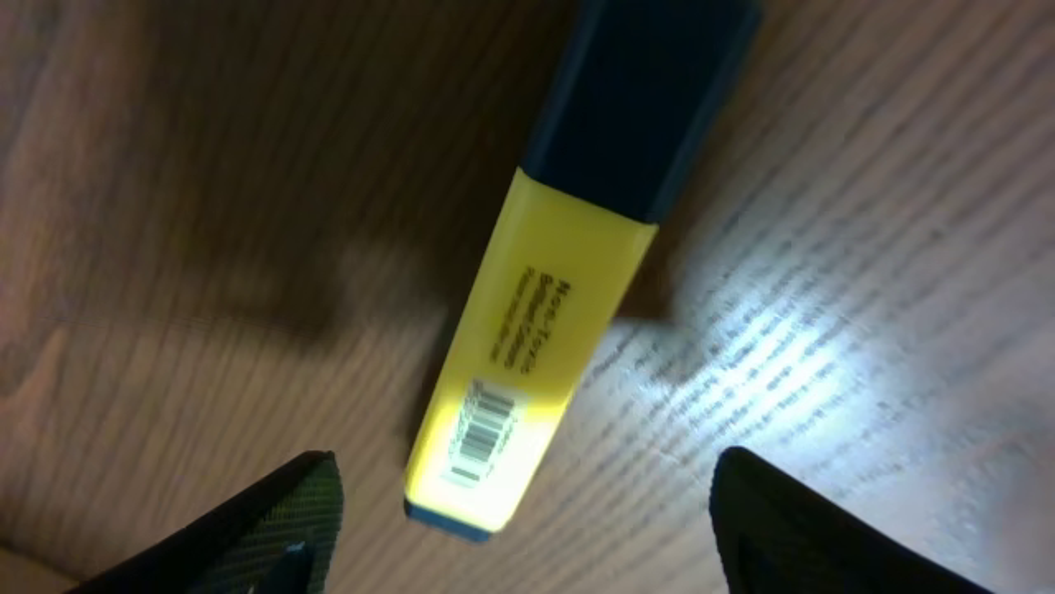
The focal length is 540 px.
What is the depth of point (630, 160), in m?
0.079
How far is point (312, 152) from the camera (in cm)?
10.0
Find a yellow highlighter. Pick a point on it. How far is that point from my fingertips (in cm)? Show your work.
Where the fingertips would meet: pixel (521, 491), depth ~ 9.5 cm
Yellow highlighter: pixel (653, 55), depth ~ 7.4 cm
Forward = object depth - fingertip depth = 7.4 - 9.5 = -2.1 cm
Right of the fingertips ~ 1.8 cm
Down from the fingertips ~ -6.8 cm
Distance = sqrt(forward**2 + right**2 + down**2) = sqrt((-2.1)**2 + 1.8**2 + (-6.8)**2) = 7.3 cm
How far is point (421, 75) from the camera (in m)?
0.093
